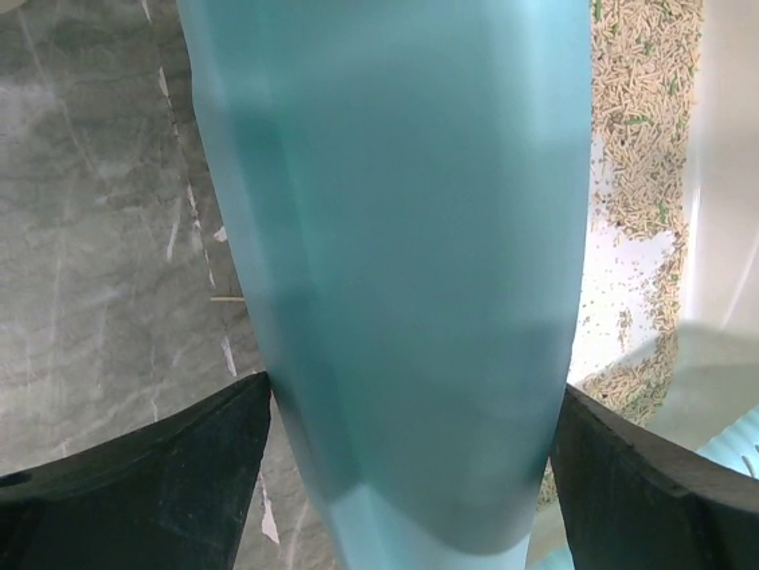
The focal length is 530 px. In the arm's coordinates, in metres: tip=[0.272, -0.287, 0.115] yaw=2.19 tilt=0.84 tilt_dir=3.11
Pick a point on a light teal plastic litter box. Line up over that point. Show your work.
Light teal plastic litter box: at (417, 269)
Spot straight below the gripper: (407, 388)
Gap right in the image ≈ -0.017 m
Gap up in the image ≈ 0.039 m
Image right, in the arm's axes = (cos(yaw), sin(yaw)) = (cos(2.19), sin(2.19)) = (-0.580, 0.814)
Image up, in the arm's axes = (-sin(yaw), cos(yaw)) = (-0.814, -0.580)
Move = gap right * image right + gap up * image up = -0.017 * (-0.580, 0.814) + 0.039 * (-0.814, -0.580) = (-0.022, -0.036) m
Goal = tip + move = (0.272, -0.287) + (-0.022, -0.036) = (0.250, -0.323) m
Length of the move = sqrt((-0.022)^2 + (-0.036)^2) = 0.042 m
Lined up before moving (within 0.02 m)? 0.042 >= 0.02, so no
